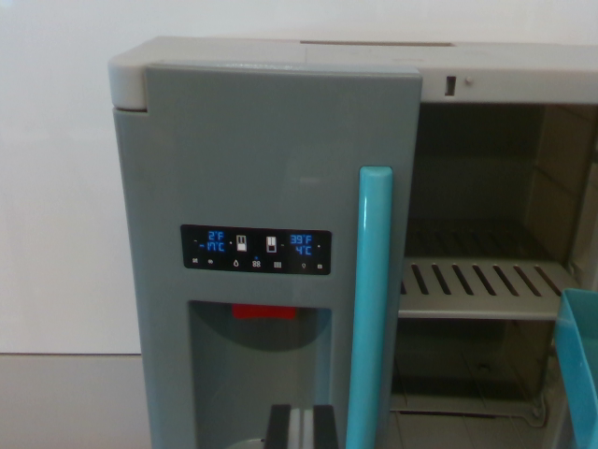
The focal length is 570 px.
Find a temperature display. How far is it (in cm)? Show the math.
Position in the image: (255, 249)
Edges: (182, 246), (330, 253)
Apparent size = √((330 − 182)² + (253 − 246)²) = 148 px
True size ≈ 8.7 cm
Depth = focal length × true size / apparent size = 570 × 8.7 / 148 = 33.5 cm
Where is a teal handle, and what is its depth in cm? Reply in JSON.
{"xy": [374, 299], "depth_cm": 32.3}
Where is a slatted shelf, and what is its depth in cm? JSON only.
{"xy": [481, 285], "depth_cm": 45.0}
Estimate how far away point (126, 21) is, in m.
0.51
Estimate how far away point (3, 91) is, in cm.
53.2
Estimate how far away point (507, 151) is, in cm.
53.7
